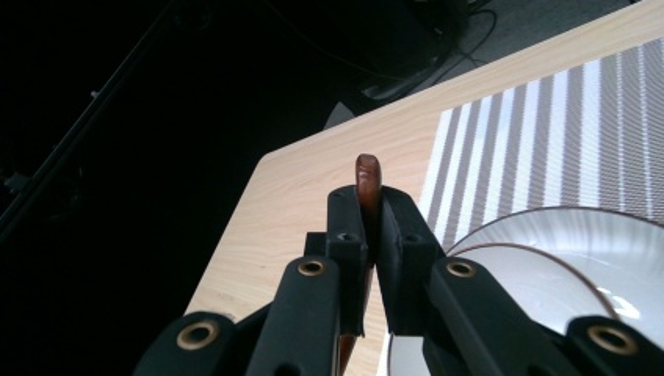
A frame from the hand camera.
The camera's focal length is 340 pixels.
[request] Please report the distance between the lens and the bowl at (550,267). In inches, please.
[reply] 6.3
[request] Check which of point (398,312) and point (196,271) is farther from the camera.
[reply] point (196,271)
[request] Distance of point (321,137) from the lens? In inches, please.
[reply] 23.7
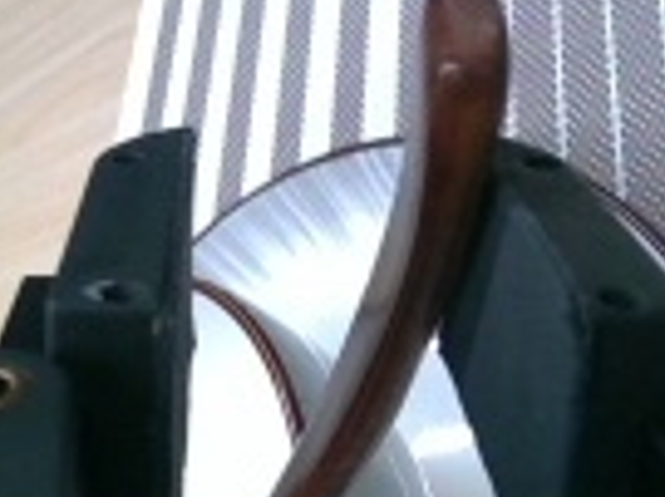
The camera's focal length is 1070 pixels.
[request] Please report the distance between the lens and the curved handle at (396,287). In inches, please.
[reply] 3.7
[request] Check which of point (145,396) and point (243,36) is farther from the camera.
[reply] point (243,36)
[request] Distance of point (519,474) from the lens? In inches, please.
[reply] 3.4
